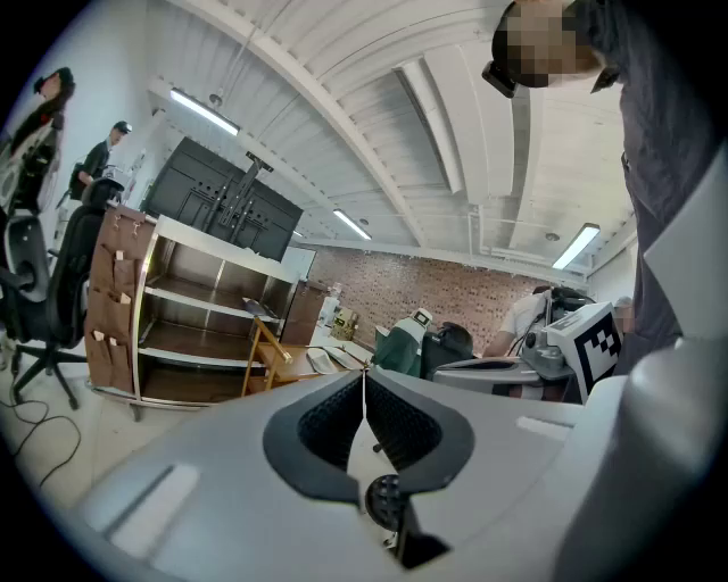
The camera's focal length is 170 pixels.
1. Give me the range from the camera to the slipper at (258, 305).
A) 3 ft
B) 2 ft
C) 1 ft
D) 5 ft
A) 3 ft
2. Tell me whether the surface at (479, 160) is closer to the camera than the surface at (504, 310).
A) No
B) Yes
B) Yes
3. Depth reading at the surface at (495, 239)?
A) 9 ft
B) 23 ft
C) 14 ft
A) 9 ft
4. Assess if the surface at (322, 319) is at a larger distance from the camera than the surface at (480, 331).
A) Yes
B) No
A) Yes
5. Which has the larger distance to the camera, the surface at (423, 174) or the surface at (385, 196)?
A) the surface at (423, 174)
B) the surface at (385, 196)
B) the surface at (385, 196)
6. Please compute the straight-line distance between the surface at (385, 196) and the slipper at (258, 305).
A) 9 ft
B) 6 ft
A) 9 ft
